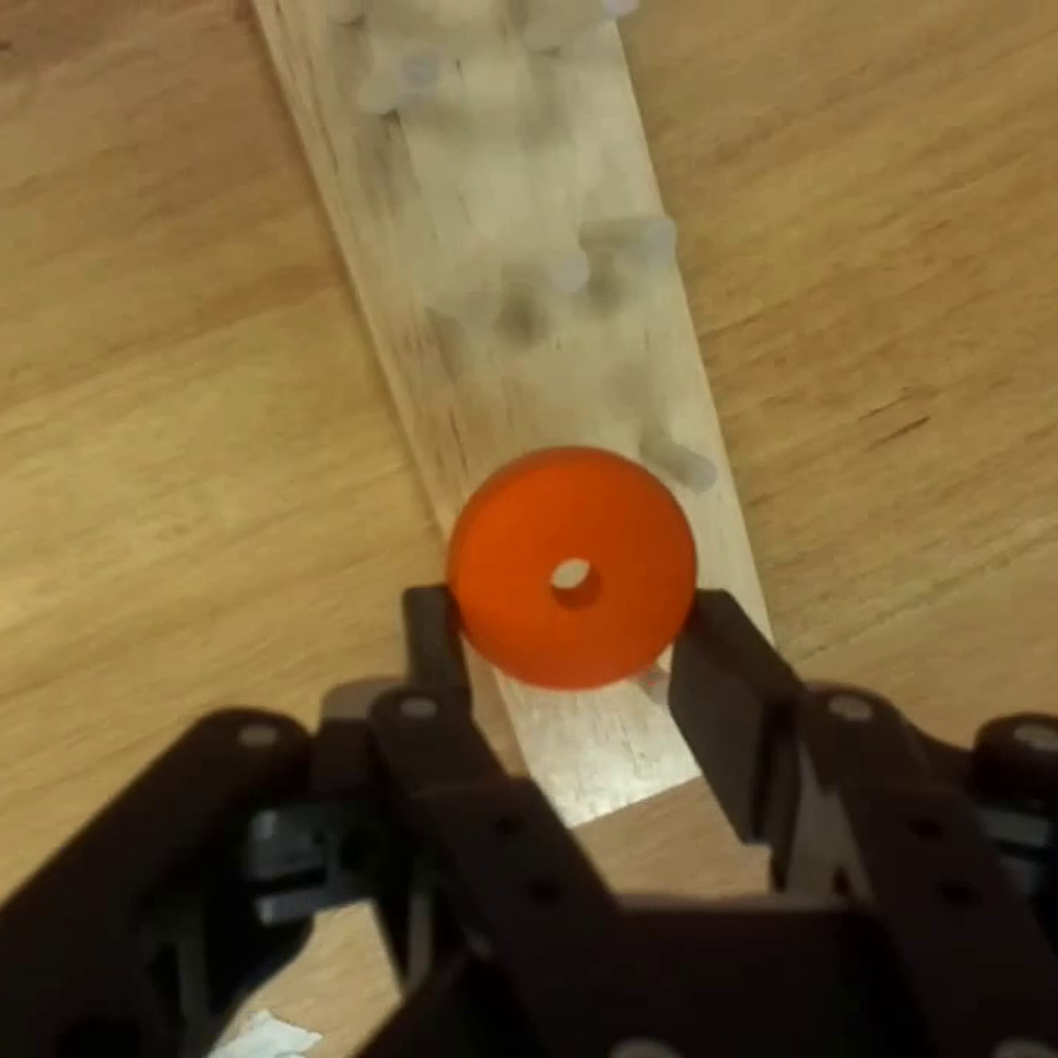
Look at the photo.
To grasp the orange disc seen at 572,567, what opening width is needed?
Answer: 1.5 in
